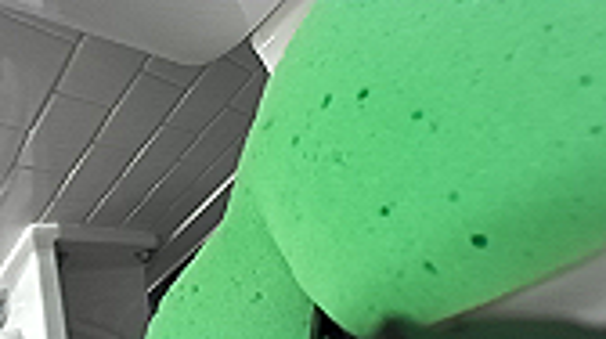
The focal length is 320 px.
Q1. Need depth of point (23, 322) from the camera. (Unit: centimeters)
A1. 53.9 cm, roughly.

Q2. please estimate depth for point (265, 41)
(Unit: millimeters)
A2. Estimated at 273 mm.

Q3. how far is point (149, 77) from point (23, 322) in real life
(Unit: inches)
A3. 19.0 in or so.

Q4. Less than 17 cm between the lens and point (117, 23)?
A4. no

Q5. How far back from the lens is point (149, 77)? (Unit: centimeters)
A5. 45.6 cm.

